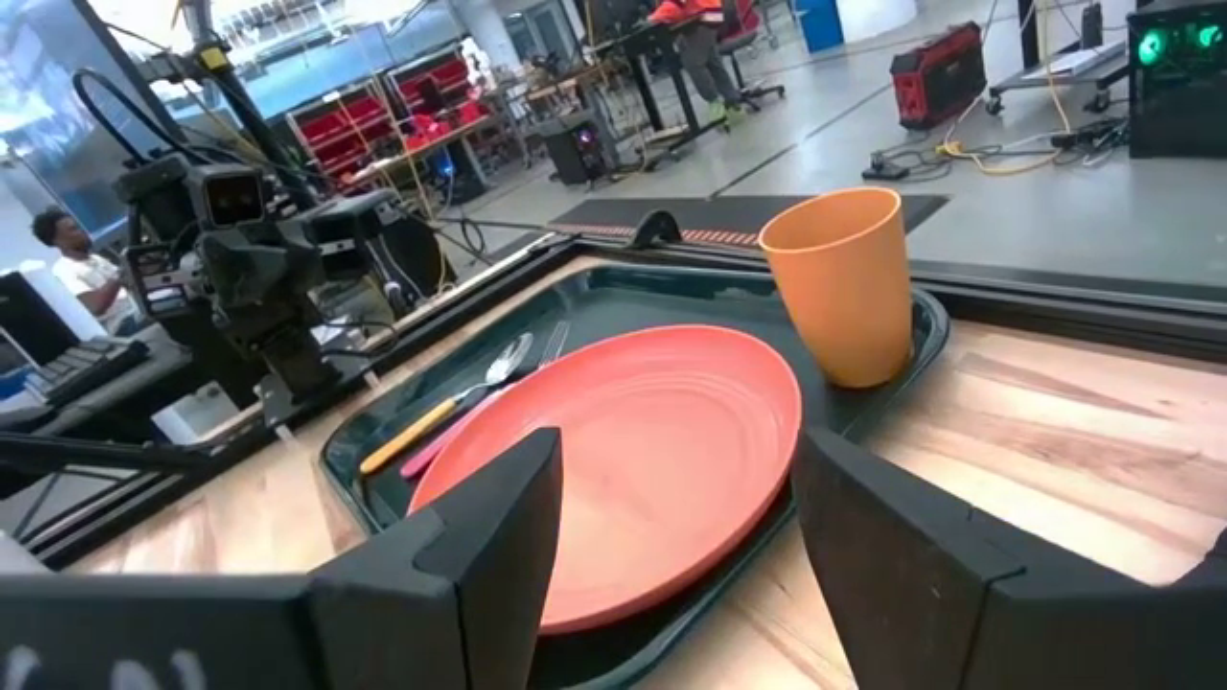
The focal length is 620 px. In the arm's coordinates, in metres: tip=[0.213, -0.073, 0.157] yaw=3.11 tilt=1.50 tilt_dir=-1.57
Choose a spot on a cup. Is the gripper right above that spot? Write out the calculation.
Cup: pixel (840, 309)
Where the gripper would land: below the image
Offset right in the image ~ 0.075 m
Offset up in the image ~ 0.224 m
Image right, in the arm's axes = (cos(yaw), sin(yaw)) = (cos(3.11), sin(3.11)) = (-1.000, 0.032)
Image up, in the arm's axes = (-sin(yaw), cos(yaw)) = (-0.032, -1.000)
Move = offset right * image right + offset up * image up = 0.075 * (-1.000, 0.032) + 0.224 * (-0.032, -1.000) = (-0.082, -0.222) m
Target = tip + move = (0.213, -0.073) + (-0.082, -0.222) = (0.131, -0.295) m
Length of the move = sqrt((-0.082)**2 + (-0.222)**2) = 0.237 m
Lined up (within 0.02 m)? 0.237 >= 0.02, so no
